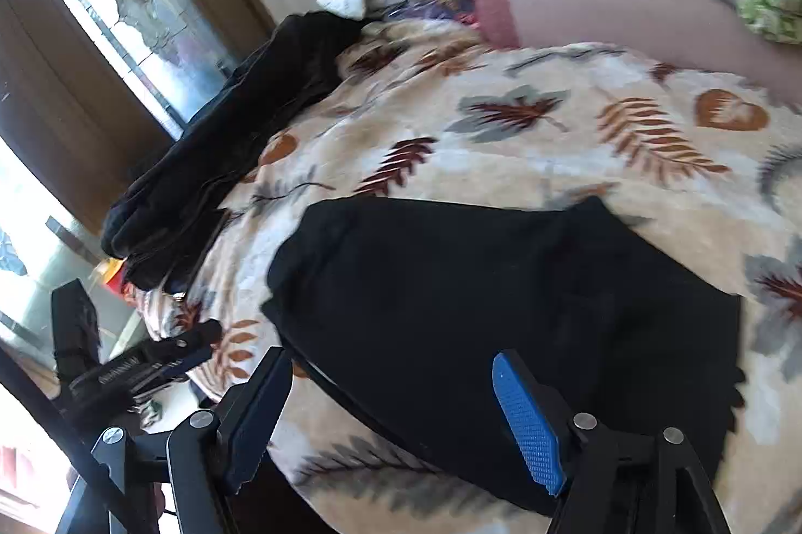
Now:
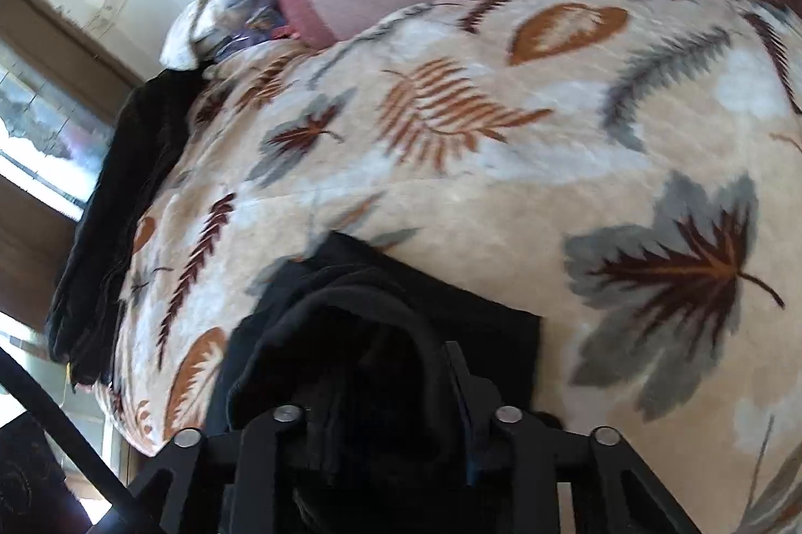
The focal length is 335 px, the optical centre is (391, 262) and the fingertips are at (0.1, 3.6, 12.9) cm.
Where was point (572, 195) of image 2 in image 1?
[745, 229]
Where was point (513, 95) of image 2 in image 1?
[704, 148]
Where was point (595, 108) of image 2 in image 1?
[753, 177]
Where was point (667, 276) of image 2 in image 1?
[793, 295]
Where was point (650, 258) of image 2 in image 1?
[785, 282]
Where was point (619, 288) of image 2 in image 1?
[771, 295]
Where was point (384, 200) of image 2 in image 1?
[619, 189]
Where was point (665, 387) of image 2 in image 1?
[793, 363]
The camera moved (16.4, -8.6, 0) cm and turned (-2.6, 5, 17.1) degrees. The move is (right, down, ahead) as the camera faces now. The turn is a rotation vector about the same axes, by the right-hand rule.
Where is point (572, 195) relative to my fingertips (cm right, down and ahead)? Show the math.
Match in image 1: (745, 229)
Lens distortion: too large to triangulate
Estimated depth ~ 19.0 cm
Right of the camera ~ 11.6 cm
Down from the camera ~ -4.3 cm
From the fingertips = (right, down, depth) - fingertips = (11.6, -4.3, 19.0) - (0.1, 3.6, 12.9) = (11.5, -7.9, 6.1) cm
Between the fingers? no
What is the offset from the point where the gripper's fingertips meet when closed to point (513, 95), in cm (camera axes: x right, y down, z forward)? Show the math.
Match in image 1: (704, 148)
Lens distortion: too large to triangulate
Estimated depth ~ 24.3 cm
Right of the camera ~ 10.3 cm
Down from the camera ~ -14.1 cm
From the fingertips = (right, down, depth) - fingertips = (10.3, -14.1, 24.3) - (0.1, 3.6, 12.9) = (10.2, -17.7, 11.4) cm
Between the fingers? no
